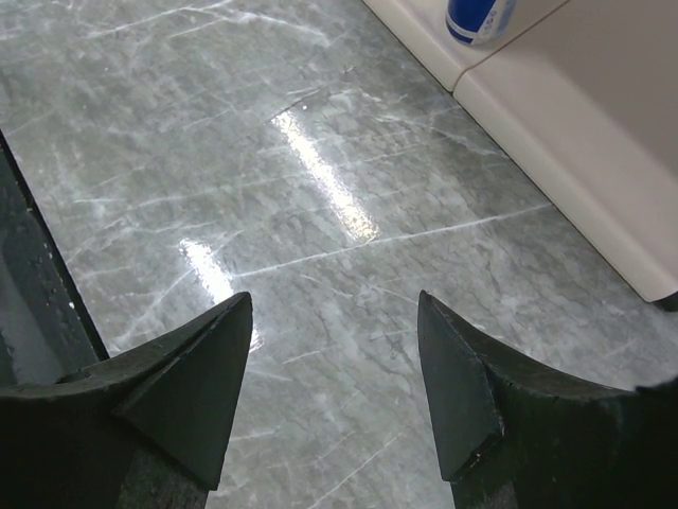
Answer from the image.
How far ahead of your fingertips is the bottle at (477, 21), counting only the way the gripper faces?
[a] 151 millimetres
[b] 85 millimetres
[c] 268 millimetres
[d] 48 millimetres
c
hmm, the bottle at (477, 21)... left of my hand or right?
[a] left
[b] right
b
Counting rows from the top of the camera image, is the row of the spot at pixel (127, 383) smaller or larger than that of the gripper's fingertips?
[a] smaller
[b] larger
b
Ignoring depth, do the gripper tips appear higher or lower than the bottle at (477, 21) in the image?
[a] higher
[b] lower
b
